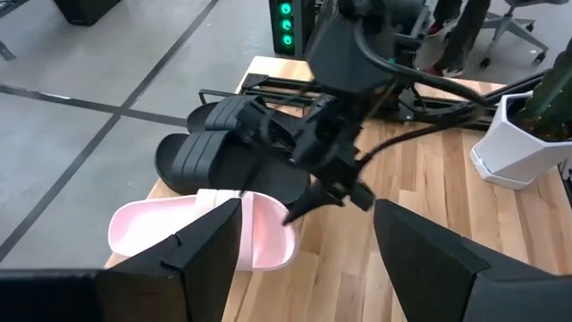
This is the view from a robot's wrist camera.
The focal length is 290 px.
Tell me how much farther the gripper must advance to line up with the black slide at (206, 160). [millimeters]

Roughly 297 mm.

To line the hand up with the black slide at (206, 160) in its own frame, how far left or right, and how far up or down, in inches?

Move the gripper 5.1 in to the left and 3.3 in down.

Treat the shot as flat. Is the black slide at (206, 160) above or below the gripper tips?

The black slide at (206, 160) appears above the gripper tips in the shot.

